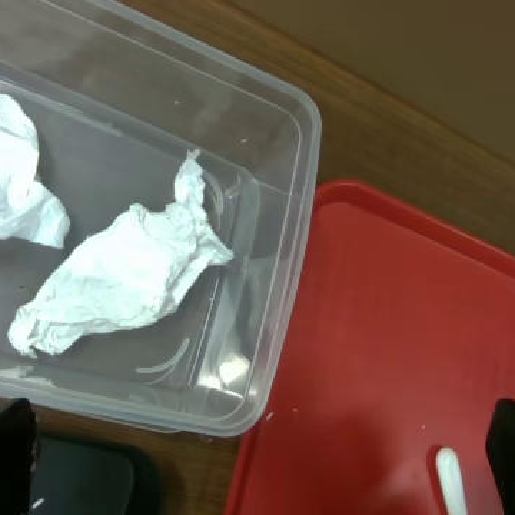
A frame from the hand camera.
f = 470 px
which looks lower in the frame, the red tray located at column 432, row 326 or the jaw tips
The jaw tips
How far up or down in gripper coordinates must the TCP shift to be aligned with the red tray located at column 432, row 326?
14.9 centimetres down
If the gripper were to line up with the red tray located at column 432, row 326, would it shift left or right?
Right
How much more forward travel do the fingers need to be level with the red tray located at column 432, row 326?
25.2 centimetres
